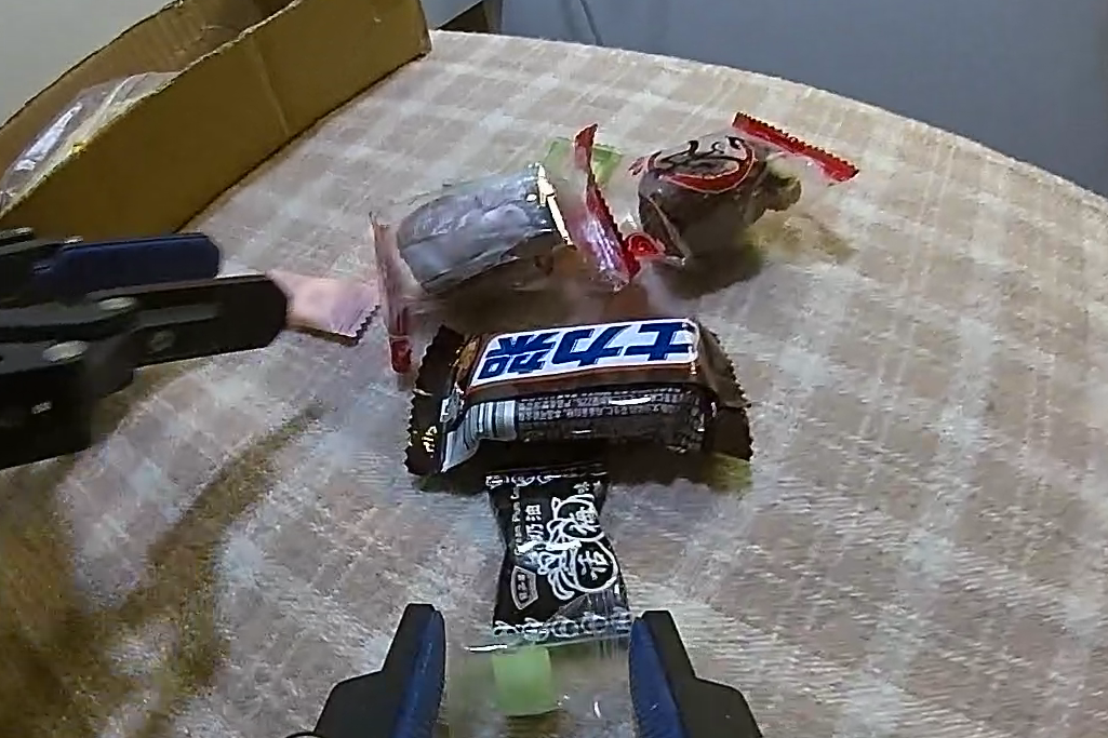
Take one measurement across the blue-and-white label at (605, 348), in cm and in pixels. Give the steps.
Real size ≈ 5.2 cm
Opposite edges: (477, 364), (696, 338)
Size in the image = √((696 − 477)² + (364 − 338)²) = 221 px
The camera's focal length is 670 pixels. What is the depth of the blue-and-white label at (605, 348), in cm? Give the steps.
Distance = focal length × real size ÷ size in the image = 670 × 5.2 ÷ 221 = 15.8 cm
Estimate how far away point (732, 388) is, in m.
0.152
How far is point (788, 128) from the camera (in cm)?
22.5
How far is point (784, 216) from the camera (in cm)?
19.7
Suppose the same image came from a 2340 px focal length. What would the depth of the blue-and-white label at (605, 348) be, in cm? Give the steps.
Distance = focal length × real size ÷ size in the image = 2340 × 5.2 ÷ 221 = 55.1 cm
